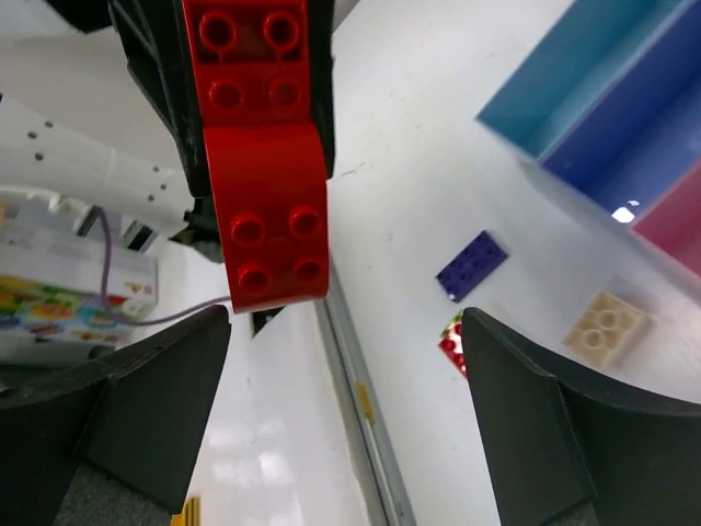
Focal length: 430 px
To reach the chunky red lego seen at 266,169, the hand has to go left.
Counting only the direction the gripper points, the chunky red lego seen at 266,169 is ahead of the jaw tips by 0.5 in.
